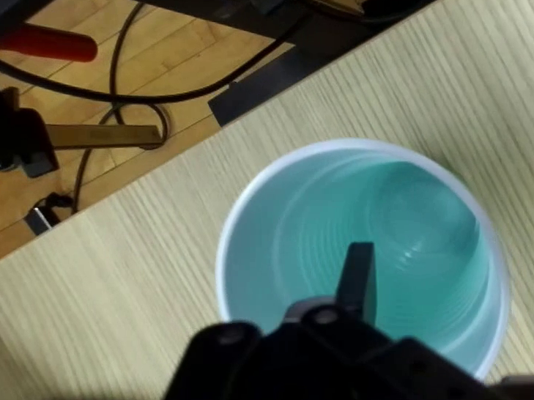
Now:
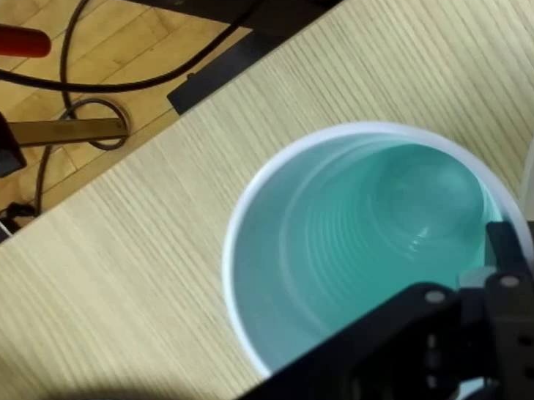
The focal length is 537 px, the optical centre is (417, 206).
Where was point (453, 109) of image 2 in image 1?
[483, 149]
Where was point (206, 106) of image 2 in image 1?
[237, 126]
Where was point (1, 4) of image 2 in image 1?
[57, 6]
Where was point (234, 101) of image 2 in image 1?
[263, 123]
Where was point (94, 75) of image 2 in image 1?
[141, 76]
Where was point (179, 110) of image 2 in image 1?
[218, 120]
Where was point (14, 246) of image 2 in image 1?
[36, 248]
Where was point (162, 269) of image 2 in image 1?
[176, 285]
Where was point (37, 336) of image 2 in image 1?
[48, 340]
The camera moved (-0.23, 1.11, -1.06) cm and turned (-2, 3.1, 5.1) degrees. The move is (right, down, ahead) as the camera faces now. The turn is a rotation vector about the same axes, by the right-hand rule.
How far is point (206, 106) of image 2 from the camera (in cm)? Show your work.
Same point in image 1: (237, 126)
Lens distortion: small
With the camera's turn undone = (237, 126) rotated by (2, -3.1, -5.1) degrees = (196, 123)
Disparity in y = 123 − 106 = 17 px
Pixels from centre = 123 − 206 = -83 px
Depth = (focal length × move down − pixels from centre × move ahead) ÷ disparity = (537 × 1.11 − (-83) × (-1.06)) ÷ 17 = (596.07 − 87.98) ÷ 17 = 508.09 ÷ 17 = 29.9 cm
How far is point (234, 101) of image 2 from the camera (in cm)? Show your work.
Same point in image 1: (263, 123)
Lens distortion: small
With the camera's turn undone = (263, 123) rotated by (2, -3.1, -5.1) degrees = (222, 118)
Disparity in y = 118 − 101 = 17 px
Pixels from centre = 118 − 206 = -88 px
Depth = (focal length × move down − pixels from centre × move ahead) ÷ disparity = (537 × 1.11 − (-88) × (-1.06)) ÷ 17 = (596.07 − 93.28) ÷ 17 = 502.79 ÷ 17 = 29.6 cm
